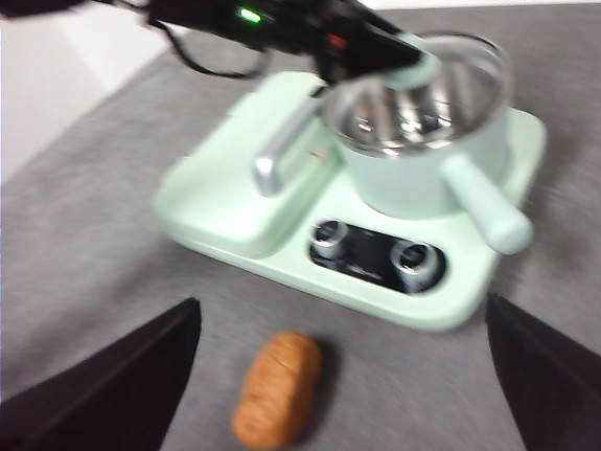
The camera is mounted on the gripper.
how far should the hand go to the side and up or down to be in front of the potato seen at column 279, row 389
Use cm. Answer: Left by 4.9 cm and down by 19.7 cm.
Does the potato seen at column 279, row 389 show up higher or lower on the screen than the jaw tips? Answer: Lower.
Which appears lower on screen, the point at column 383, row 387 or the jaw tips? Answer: The point at column 383, row 387.
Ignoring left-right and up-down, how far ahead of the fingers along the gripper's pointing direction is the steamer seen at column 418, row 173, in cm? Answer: About 25.8 cm.
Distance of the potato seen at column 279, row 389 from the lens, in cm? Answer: About 36.4 cm.
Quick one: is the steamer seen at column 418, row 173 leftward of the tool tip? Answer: No.
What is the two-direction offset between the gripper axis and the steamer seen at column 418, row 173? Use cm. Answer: Right by 6.1 cm and down by 4.7 cm.
